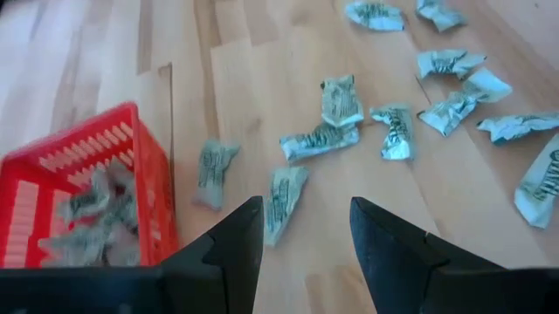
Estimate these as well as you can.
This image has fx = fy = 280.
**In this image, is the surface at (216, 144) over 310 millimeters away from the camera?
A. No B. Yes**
A

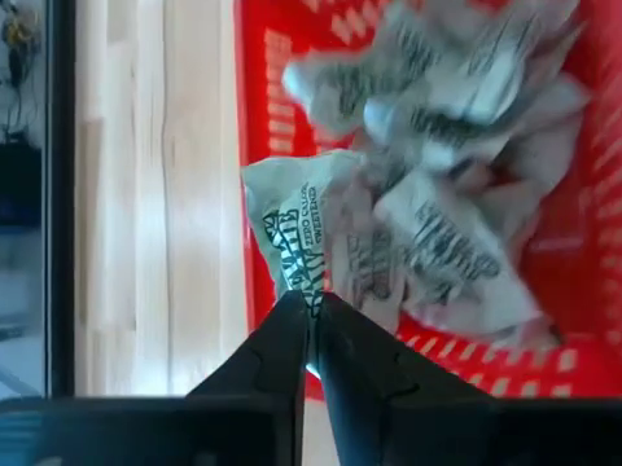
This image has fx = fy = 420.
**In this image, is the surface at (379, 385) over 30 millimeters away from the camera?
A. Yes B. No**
A

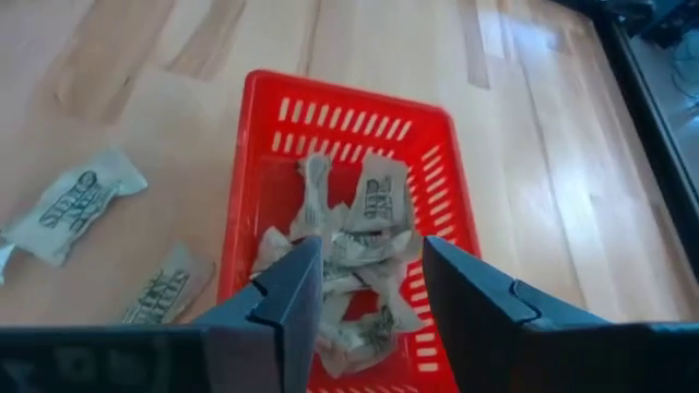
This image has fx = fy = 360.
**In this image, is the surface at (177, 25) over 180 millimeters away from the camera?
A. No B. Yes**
B

